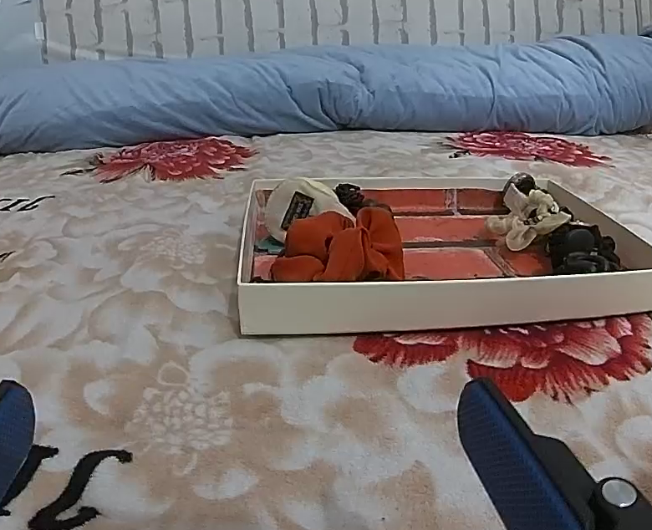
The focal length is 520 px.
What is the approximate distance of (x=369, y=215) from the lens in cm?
37.2

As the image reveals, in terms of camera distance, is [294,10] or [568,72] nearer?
[568,72]

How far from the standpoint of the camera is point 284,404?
0.857 feet

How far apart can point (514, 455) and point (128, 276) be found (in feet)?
1.169

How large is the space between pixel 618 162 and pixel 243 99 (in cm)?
66.2

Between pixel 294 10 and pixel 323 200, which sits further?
pixel 294 10

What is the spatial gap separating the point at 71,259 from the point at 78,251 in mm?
19

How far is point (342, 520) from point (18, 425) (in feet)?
0.477

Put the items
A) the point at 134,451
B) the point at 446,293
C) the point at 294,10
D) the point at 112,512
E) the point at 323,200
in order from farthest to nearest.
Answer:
the point at 294,10, the point at 323,200, the point at 446,293, the point at 134,451, the point at 112,512

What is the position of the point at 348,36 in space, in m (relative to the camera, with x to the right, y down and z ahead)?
(0.075, -0.593, 1.262)

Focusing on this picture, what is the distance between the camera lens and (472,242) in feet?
1.489

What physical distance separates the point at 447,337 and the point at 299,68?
0.727 m

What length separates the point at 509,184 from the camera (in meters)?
0.519

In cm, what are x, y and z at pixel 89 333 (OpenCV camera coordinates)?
(-15.1, 4.6, 30.8)

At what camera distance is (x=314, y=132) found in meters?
0.922

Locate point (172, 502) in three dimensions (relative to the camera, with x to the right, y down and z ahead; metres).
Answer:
(-0.061, 0.101, 0.194)

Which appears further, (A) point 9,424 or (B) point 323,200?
(B) point 323,200

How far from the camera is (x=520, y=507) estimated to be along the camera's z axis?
0.081 metres

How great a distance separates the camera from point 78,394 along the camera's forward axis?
253 millimetres

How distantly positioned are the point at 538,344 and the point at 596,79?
2.805 ft

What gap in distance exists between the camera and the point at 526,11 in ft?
4.154

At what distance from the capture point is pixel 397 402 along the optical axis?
10.41 inches

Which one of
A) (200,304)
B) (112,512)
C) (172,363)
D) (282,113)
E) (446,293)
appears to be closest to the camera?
(112,512)
